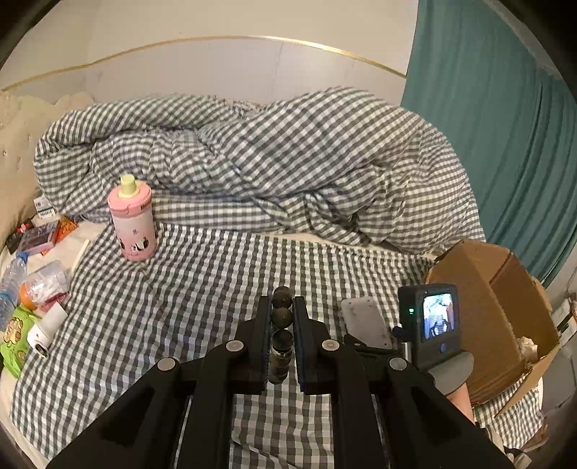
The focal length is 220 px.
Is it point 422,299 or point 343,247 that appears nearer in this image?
point 422,299

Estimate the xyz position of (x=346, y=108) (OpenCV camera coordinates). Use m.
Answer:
(0.123, -0.256, 0.341)

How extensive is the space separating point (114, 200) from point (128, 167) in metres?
0.140

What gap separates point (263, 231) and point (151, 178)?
27.1 cm

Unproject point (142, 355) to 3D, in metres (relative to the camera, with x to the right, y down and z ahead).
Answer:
(-0.187, 0.147, 0.234)

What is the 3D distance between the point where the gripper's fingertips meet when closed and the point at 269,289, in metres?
0.242

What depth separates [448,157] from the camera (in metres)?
0.443

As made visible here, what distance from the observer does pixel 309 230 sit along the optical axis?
1.644 ft

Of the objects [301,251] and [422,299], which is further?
[301,251]

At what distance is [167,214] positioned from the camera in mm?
420

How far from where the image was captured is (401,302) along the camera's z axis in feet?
0.668

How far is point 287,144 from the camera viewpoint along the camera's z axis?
36.9cm

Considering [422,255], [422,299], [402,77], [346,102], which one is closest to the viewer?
[422,299]

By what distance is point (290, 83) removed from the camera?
952 mm

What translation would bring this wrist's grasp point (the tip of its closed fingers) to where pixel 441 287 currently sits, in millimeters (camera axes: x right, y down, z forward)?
(179, 10, 65)

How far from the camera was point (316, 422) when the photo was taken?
211 millimetres

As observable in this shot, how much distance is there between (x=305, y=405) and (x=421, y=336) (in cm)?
16.3

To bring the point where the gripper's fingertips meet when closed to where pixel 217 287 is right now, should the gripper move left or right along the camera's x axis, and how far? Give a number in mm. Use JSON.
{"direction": "left", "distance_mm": 102}

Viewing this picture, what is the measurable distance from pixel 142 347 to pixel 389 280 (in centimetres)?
46.3

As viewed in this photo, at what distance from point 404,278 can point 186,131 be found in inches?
23.23

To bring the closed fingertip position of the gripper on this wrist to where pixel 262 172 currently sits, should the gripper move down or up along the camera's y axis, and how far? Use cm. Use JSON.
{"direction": "up", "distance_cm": 17.5}

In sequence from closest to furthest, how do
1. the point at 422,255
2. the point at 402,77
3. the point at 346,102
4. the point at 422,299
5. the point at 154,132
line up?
the point at 422,299
the point at 346,102
the point at 154,132
the point at 422,255
the point at 402,77

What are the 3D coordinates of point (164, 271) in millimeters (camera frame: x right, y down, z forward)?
(-209, 43, 361)

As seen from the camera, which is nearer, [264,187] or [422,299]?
[422,299]

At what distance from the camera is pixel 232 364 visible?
0.071 meters

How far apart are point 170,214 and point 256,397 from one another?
0.376 m

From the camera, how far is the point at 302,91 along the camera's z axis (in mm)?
977
